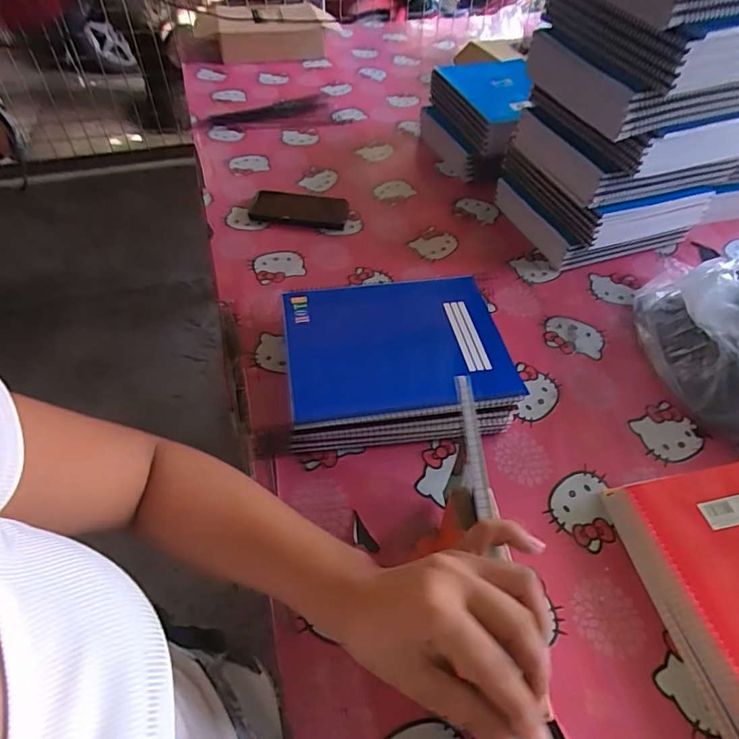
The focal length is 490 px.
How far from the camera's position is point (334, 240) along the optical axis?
822 mm

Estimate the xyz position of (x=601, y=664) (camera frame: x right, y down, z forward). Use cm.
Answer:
(20.3, 25.9, 43.0)

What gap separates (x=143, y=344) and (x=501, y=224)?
1.41 meters

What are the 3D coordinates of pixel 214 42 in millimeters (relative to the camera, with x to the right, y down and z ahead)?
(-420, -884, 1326)

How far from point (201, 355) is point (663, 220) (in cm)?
146.0

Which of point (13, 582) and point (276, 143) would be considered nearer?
point (13, 582)

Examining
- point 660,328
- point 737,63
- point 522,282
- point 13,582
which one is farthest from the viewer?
point 522,282

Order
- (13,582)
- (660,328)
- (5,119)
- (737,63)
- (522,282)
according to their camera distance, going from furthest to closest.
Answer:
(5,119), (522,282), (660,328), (737,63), (13,582)

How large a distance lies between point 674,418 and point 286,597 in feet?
1.73

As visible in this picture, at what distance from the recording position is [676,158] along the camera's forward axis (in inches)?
25.29

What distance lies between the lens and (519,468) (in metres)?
0.55

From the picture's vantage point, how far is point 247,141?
3.397 feet

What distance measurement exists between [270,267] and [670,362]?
57.7 centimetres

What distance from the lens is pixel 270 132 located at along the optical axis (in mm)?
1050

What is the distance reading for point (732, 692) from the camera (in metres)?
0.41

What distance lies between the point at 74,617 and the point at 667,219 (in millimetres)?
853

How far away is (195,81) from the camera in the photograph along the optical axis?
124.1 centimetres

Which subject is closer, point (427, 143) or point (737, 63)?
point (737, 63)

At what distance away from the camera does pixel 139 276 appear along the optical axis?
6.131ft

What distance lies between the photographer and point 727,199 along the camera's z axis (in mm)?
839

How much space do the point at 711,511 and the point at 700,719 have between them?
0.587 ft

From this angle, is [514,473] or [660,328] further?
[660,328]

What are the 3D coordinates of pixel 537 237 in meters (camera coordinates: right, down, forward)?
(0.285, -0.226, 0.835)
